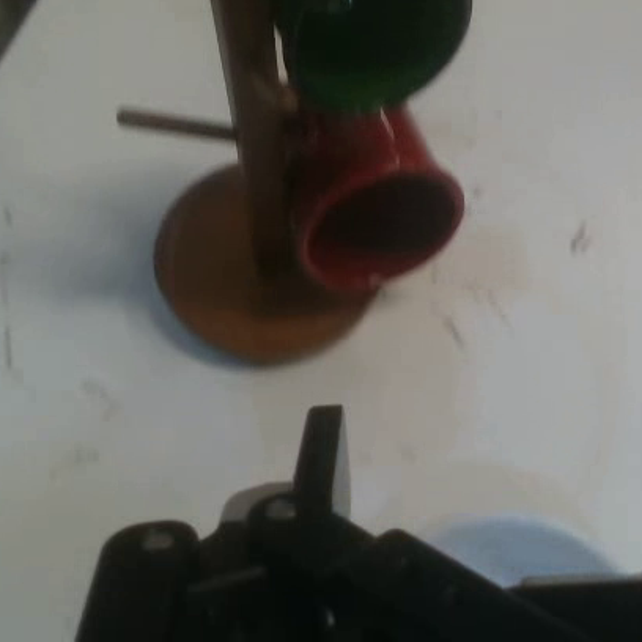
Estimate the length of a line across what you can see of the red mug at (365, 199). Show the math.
Real size: about 9.3 cm
Edge pixels: (292, 205), (461, 193)
Apparent size = sqrt((461 - 292)^2 + (205 - 193)^2) = 169 px
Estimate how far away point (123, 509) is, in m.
0.52
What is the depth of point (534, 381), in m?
0.57
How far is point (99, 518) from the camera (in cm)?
51.7
